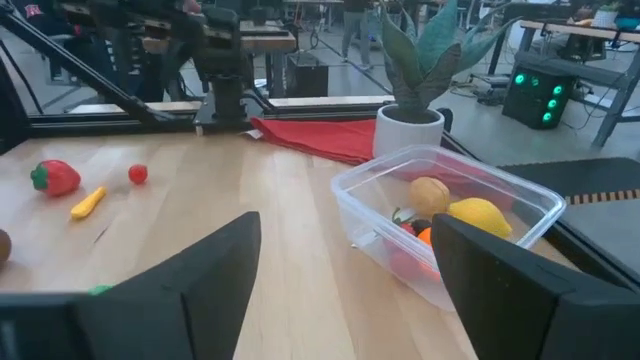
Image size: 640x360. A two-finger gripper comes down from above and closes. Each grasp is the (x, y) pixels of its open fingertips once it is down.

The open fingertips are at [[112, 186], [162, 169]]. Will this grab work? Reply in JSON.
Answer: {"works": true}

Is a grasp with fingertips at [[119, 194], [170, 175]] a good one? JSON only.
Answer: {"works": false, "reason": "misses"}

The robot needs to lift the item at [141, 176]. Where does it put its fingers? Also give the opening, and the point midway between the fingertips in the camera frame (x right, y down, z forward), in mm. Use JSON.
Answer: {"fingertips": [[113, 183], [165, 174]], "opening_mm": 65, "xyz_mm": [-246, 3, 444]}

